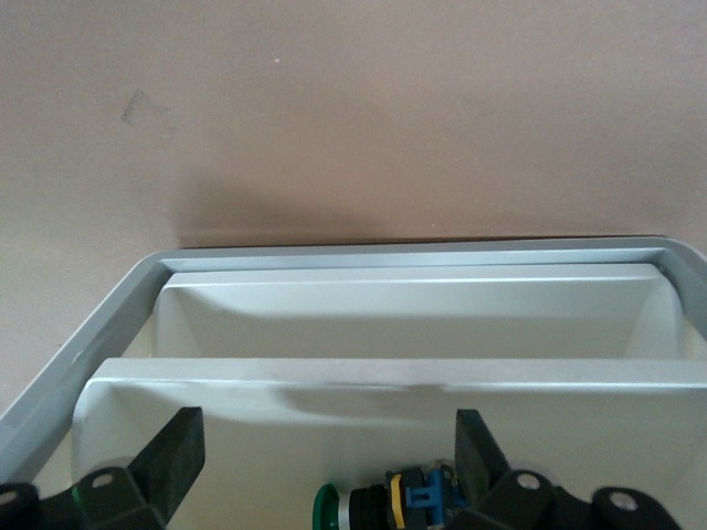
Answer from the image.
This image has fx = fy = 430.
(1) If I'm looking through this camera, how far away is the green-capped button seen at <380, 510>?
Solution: About 18.6 centimeters
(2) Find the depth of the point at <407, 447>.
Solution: About 18.4 centimeters
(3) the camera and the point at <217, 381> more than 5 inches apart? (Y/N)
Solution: Y
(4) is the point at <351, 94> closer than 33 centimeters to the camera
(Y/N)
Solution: Y
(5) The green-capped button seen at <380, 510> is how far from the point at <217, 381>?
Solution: About 9.2 centimeters
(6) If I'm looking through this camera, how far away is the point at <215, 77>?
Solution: About 18.8 centimeters
